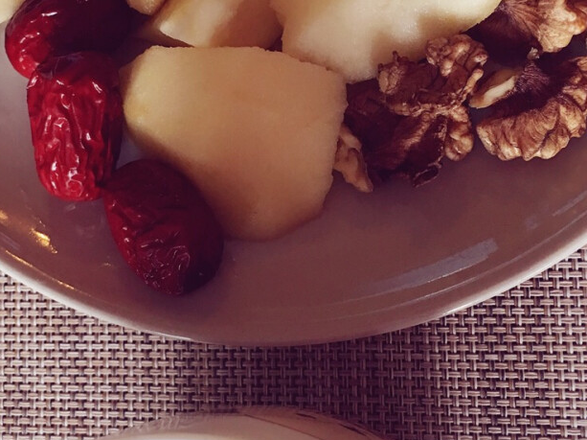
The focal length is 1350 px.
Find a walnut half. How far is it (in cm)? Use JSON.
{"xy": [417, 110], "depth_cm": 27.1}
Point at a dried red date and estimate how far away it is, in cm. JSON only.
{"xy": [76, 123], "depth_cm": 27.6}
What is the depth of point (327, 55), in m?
0.28
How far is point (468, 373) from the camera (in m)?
0.28
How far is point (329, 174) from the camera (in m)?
0.28
